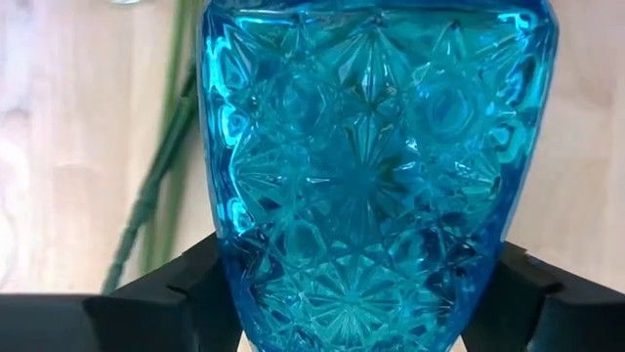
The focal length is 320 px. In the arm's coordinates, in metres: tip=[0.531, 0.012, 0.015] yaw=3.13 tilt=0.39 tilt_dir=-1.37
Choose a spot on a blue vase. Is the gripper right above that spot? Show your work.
Blue vase: pixel (371, 147)
Going straight down, the gripper lands at: (344, 234)
Error right in the picture ≈ 0.006 m
Error up in the picture ≈ 0.024 m
Picture right, in the arm's axes = (cos(yaw), sin(yaw)) = (cos(3.13), sin(3.13)) = (-1.000, 0.012)
Picture up, in the arm's axes = (-sin(yaw), cos(yaw)) = (-0.012, -1.000)
Move = error right × picture right + error up × picture up = 0.006 × (-1.000, 0.012) + 0.024 × (-0.012, -1.000) = (-0.006, -0.024) m
Target = tip + move = (0.531, 0.012) + (-0.006, -0.024) = (0.525, -0.012) m
Length of the move = √((-0.006)² + (-0.024)²) = 0.025 m
Lined up (within 0.02 m)? 0.025 ≥ 0.02, so no
